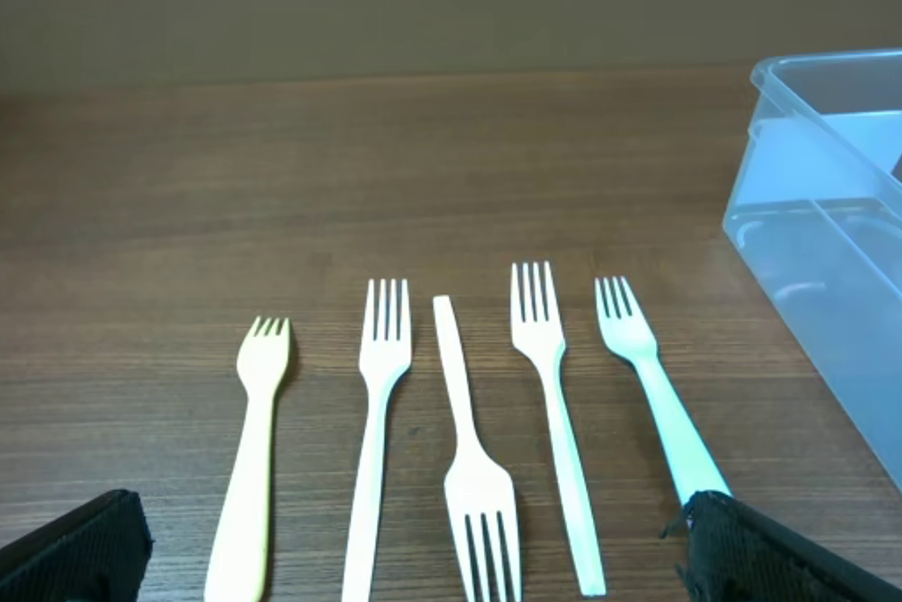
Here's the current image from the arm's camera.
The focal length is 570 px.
The pale utensil handle at (694, 471): nearer than 10 cm to the end effector's fingertips? -> No
State the distance between the gripper fingertips and the white fork at (534, 313). -> ~23.3 cm
